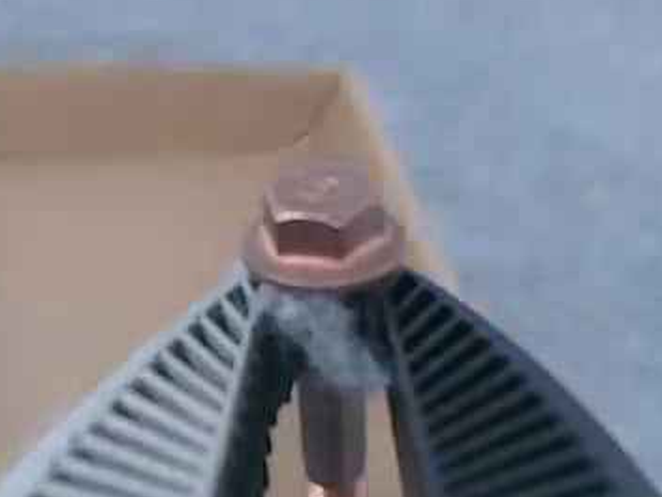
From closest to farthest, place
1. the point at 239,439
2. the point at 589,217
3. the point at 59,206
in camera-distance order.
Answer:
the point at 239,439
the point at 59,206
the point at 589,217

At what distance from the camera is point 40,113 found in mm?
265

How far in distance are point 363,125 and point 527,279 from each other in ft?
0.27

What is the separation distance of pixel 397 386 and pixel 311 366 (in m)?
0.02

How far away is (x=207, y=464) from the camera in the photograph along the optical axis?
8.8cm

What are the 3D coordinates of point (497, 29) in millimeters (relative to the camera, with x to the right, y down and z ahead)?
(77, -102, 384)

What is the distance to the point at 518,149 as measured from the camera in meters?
0.34

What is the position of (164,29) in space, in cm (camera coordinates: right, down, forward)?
(-6.2, -8.2, 31.9)

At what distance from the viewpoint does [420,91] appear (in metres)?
0.34

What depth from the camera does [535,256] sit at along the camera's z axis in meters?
0.31

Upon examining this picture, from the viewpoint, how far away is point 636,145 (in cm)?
36.7

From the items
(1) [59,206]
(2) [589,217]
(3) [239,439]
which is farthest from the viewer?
(2) [589,217]

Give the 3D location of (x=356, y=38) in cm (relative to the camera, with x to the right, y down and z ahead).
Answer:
(1.0, -8.7, 34.9)

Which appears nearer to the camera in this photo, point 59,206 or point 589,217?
point 59,206

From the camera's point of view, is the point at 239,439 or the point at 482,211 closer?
the point at 239,439

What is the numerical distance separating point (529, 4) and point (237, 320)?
340 millimetres

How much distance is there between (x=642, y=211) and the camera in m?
0.34

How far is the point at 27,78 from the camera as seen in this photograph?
0.838 ft

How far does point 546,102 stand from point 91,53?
0.19 metres

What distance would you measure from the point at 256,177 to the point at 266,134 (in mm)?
19

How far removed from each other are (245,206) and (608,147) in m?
0.17

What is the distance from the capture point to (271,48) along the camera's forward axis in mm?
330

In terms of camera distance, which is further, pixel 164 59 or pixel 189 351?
pixel 164 59
